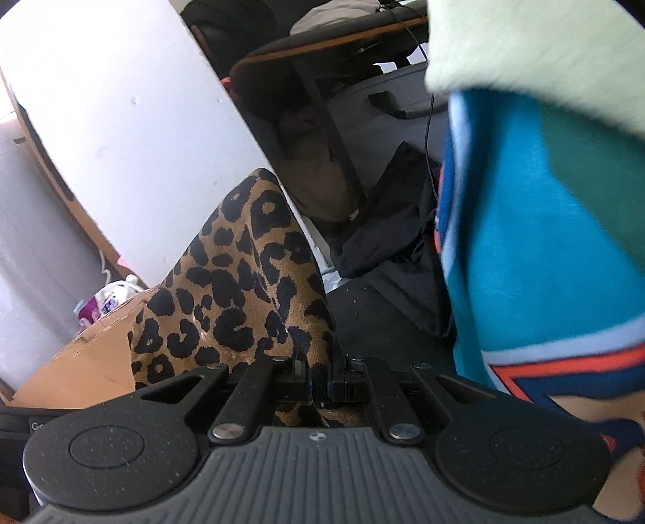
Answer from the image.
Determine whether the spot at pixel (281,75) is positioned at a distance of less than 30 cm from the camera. No
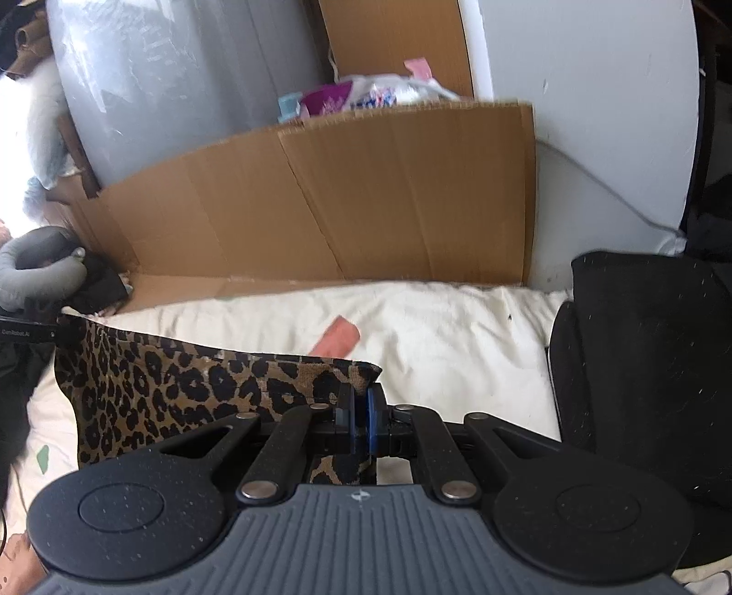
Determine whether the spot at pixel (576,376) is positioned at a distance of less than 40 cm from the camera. Yes
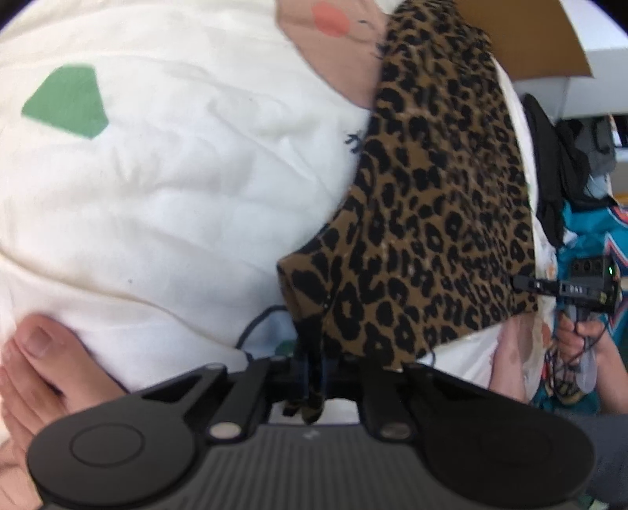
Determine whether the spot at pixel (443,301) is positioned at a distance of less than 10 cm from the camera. No
